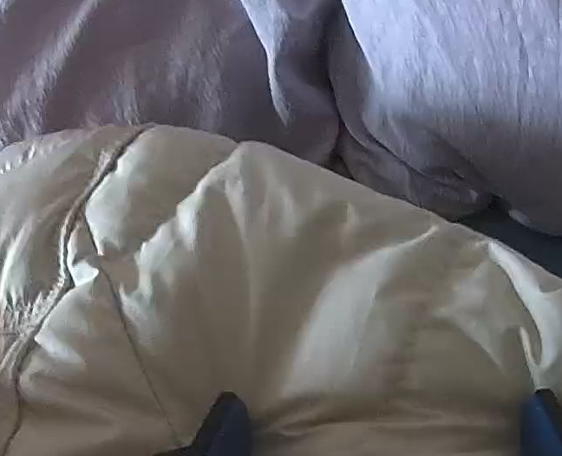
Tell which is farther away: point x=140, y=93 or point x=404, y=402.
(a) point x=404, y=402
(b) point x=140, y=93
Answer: b
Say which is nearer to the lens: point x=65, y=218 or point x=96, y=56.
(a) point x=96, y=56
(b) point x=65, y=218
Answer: b
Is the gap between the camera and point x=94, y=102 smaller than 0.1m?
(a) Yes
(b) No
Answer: b
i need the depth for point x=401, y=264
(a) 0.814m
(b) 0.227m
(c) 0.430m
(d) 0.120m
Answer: d
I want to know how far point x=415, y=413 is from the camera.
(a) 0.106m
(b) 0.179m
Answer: a
